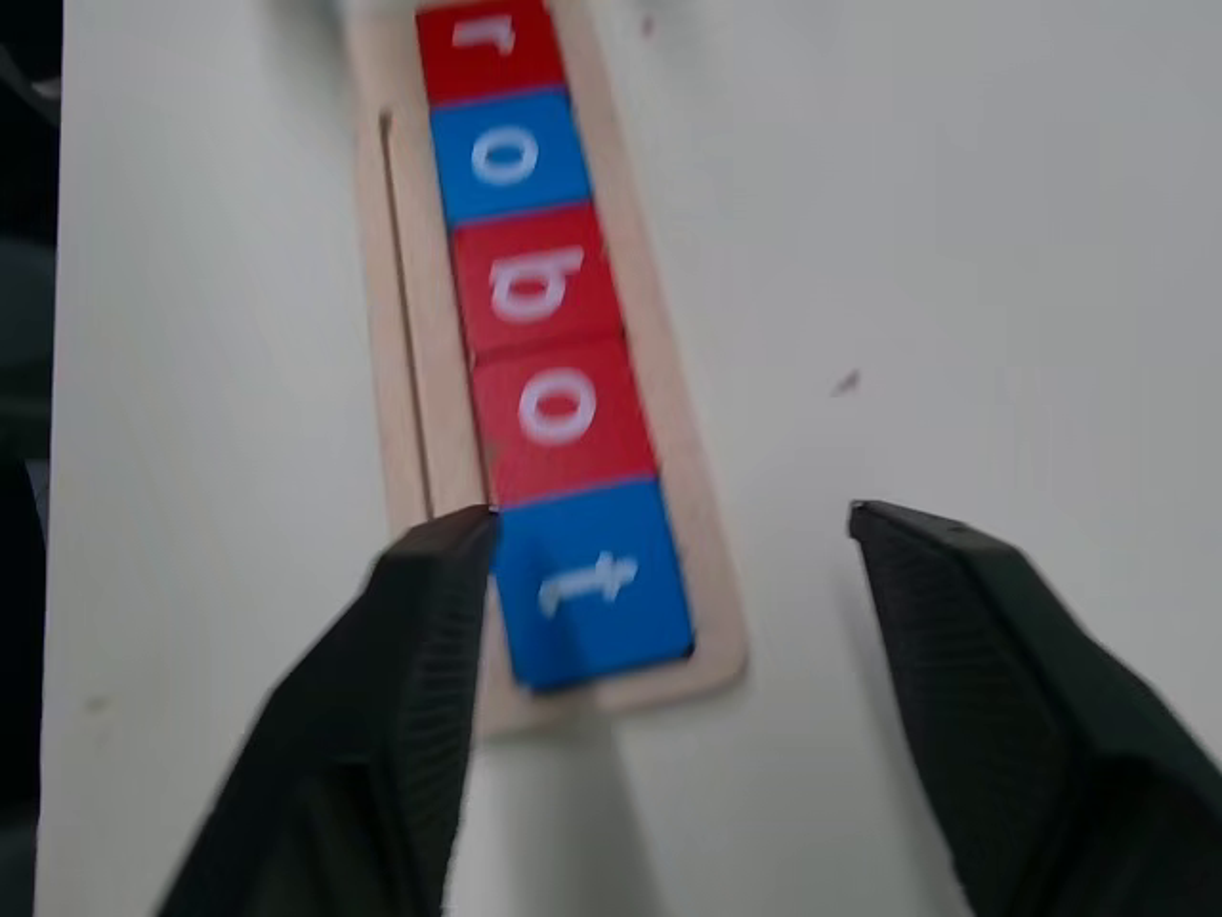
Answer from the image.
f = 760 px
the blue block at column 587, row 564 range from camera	0.128 meters
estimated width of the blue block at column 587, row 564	0.030 meters
